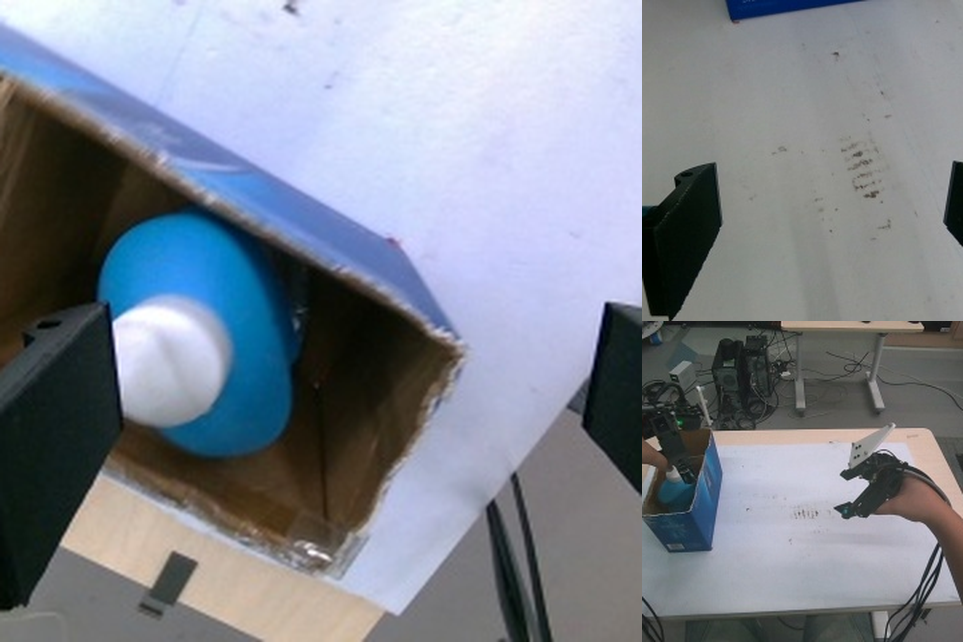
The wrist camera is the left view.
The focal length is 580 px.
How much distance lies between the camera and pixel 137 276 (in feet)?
0.533

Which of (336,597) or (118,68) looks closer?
(118,68)

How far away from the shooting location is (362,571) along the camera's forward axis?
1.318 feet

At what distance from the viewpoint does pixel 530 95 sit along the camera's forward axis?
1.017 feet

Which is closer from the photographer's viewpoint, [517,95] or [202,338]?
[202,338]

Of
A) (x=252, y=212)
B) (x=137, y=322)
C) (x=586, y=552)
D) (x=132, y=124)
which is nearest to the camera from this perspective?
(x=137, y=322)

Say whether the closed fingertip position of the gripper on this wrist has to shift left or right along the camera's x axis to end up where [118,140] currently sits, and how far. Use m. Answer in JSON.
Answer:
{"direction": "left", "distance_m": 0.061}

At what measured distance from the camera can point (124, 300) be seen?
16.3cm

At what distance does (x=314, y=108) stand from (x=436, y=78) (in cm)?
6.6

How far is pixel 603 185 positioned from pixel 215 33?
0.225 metres

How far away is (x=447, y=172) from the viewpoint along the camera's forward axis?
0.321 m

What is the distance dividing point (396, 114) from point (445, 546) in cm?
28.1

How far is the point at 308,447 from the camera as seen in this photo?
0.268m

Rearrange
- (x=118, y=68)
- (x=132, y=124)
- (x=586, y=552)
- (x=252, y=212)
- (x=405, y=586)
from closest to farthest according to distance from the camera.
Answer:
(x=252, y=212)
(x=132, y=124)
(x=118, y=68)
(x=405, y=586)
(x=586, y=552)

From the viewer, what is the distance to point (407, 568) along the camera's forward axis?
40.1cm

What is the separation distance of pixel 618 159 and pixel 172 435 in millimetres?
280

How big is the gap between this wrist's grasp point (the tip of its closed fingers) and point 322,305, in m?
0.225

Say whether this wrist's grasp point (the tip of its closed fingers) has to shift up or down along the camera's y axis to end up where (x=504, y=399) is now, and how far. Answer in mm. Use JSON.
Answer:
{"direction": "down", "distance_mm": 41}

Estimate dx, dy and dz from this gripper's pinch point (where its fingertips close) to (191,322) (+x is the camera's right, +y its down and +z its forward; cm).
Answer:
(-3.8, -0.7, 2.9)

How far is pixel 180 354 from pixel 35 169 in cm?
9.6

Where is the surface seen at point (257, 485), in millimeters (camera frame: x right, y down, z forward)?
(-24, 62, 220)

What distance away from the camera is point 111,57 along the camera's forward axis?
0.300 meters

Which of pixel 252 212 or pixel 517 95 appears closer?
pixel 252 212

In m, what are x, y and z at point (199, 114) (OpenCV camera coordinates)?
(-0.066, -0.111, 0.309)

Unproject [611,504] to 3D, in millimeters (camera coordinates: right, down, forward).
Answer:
(549, 348, 1113)

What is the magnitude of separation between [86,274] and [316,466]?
0.516ft

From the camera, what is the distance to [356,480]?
0.220 metres
